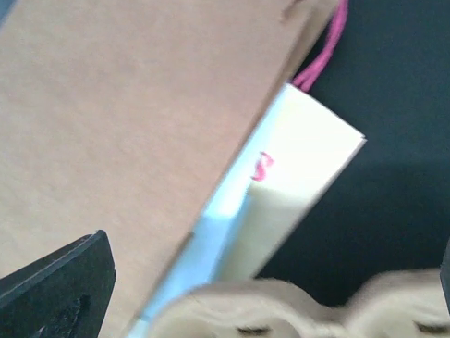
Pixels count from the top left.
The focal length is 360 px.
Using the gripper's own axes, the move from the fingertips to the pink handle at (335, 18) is 3.9 centimetres right, 3.2 centimetres up and 19.6 centimetres forward.
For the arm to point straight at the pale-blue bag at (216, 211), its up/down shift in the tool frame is 8.5 centimetres down.
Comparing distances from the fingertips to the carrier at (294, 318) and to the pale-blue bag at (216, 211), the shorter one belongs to the carrier.
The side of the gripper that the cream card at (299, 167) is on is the right.
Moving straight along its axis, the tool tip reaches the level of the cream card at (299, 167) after 15.2 centimetres.
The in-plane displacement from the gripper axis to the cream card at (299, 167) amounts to 1.4 centimetres right and 6.5 centimetres down.
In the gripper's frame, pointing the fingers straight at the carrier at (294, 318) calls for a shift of 0.8 centimetres right and 8.9 centimetres down.
